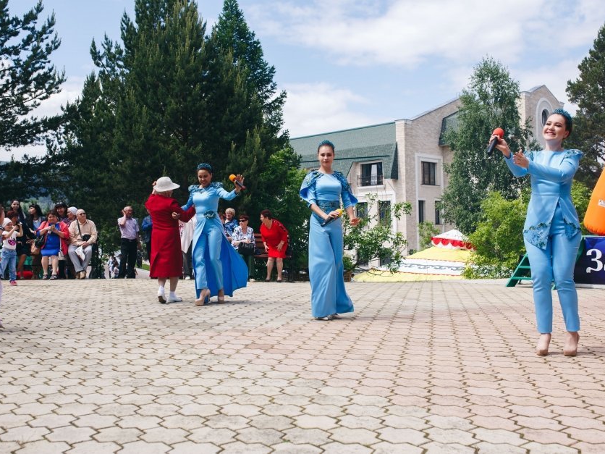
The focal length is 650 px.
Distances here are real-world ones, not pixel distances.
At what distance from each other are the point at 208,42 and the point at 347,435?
26.8 metres

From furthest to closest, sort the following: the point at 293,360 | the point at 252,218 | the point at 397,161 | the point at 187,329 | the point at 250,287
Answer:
the point at 397,161, the point at 252,218, the point at 250,287, the point at 187,329, the point at 293,360

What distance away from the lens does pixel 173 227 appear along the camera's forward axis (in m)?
10.6

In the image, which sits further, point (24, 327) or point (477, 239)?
point (477, 239)

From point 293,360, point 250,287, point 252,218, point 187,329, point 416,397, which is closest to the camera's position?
point 416,397

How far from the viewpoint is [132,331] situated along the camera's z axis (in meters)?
7.43

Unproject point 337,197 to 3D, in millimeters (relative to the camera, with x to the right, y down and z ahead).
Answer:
(469, -396, 8728)

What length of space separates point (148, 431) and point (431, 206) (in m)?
45.8

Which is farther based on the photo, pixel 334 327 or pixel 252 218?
pixel 252 218

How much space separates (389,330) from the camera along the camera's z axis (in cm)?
754

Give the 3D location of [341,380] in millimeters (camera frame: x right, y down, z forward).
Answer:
(286, 1133, 4832)

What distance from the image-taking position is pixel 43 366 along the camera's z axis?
5506 mm

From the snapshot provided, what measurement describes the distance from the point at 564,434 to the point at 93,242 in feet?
54.0

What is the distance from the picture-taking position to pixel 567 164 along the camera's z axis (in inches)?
232

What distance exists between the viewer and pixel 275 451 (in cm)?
327

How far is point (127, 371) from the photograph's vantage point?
5231 mm

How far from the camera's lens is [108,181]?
91.8ft

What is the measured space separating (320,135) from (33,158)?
91.9ft

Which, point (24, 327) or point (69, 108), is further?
point (69, 108)

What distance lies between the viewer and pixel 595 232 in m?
17.0

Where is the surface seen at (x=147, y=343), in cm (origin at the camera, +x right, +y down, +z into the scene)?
(-154, 117, 657)

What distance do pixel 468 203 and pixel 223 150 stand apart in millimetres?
21726

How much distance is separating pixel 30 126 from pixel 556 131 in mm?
27549
